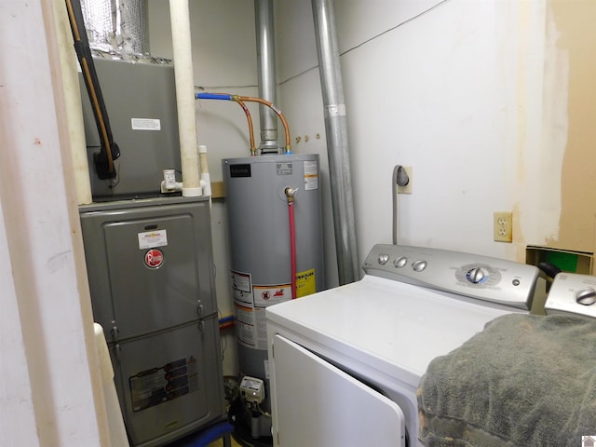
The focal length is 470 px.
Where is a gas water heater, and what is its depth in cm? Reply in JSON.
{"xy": [272, 250], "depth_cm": 210.5}
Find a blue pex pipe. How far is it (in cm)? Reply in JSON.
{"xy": [213, 96], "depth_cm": 223.6}
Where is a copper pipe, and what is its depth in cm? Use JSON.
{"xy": [272, 108], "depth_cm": 229.1}
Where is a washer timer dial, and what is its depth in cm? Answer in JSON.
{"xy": [478, 275], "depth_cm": 150.4}
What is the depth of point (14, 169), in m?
0.744
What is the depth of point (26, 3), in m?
0.745
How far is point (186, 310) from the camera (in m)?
1.808
